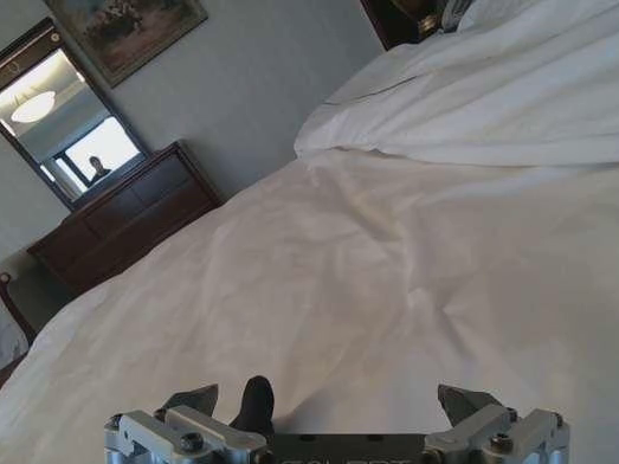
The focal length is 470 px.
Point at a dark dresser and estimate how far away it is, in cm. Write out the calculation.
Position in the image: (103, 237)
Opposite edges: (51, 272), (199, 171)
Span in pixels = √((199 - 51)² + (272 - 171)²) = 179 px
True span ≈ 114.7 cm
Distance from the camera = focal length × true span / span in pixels = 470 × 114.7 / 179 = 301.2 cm
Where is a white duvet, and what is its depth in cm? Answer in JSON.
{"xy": [363, 278], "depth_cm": 50.3}
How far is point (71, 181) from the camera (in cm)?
320.4
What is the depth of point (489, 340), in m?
0.299
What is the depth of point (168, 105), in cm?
318.2
